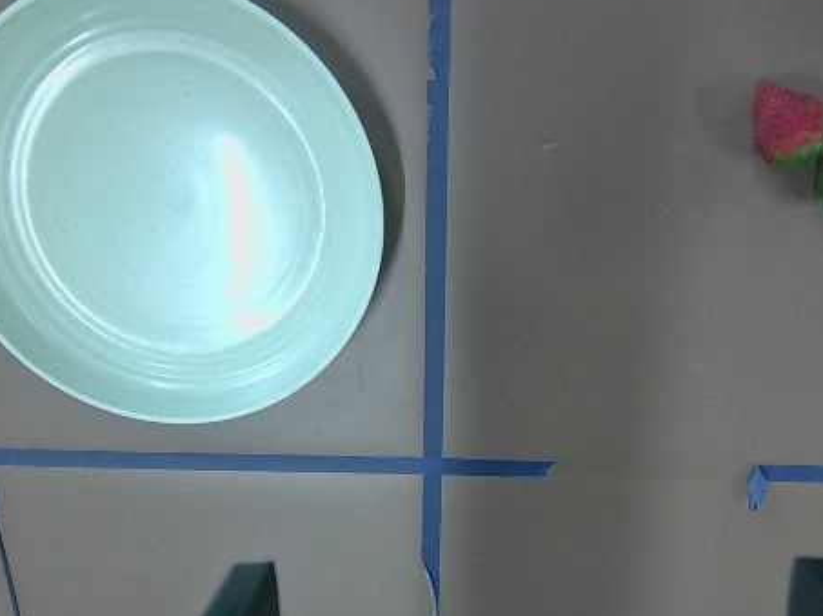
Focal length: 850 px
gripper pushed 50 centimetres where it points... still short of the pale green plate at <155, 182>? No.
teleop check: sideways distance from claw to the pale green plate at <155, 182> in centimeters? Left: 16.1 centimetres.
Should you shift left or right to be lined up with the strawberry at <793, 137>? Right.
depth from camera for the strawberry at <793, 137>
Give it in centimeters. 35.9 centimetres.
